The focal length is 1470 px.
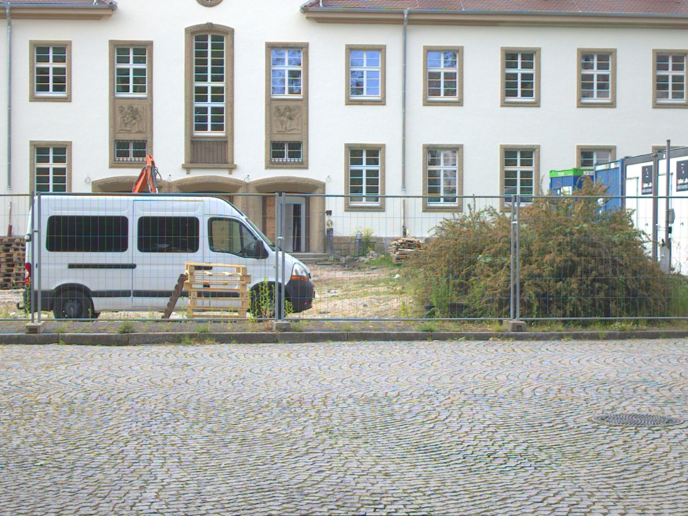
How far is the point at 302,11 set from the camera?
182ft

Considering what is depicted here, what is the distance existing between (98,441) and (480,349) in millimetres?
8205

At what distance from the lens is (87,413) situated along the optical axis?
11.9m

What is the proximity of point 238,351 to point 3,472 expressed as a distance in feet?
28.7

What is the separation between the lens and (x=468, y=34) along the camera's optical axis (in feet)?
183

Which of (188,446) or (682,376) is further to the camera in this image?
(682,376)

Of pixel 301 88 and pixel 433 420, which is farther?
pixel 301 88

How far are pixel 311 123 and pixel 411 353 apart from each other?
127 ft

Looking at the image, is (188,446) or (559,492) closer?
(559,492)

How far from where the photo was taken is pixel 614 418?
11.6m

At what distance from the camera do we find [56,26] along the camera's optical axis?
180 ft

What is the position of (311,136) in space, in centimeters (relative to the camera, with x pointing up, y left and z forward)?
(454, 121, 5567)

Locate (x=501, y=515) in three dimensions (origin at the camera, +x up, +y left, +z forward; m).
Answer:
(-1.36, -0.84, 7.86)

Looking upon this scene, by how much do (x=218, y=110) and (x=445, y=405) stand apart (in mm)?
43937

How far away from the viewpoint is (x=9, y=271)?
4423 centimetres

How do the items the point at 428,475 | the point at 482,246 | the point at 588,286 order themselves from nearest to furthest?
the point at 428,475 → the point at 588,286 → the point at 482,246

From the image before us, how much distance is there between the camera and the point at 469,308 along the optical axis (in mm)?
23146

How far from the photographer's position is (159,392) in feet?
43.7

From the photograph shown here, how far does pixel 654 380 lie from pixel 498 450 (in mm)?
4676

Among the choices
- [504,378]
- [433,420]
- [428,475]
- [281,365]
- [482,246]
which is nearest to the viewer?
[428,475]

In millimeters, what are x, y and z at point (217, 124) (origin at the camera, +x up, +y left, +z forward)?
(4996, 4764, 55606)

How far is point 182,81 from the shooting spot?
55.1 metres

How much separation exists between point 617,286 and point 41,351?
9.23 meters
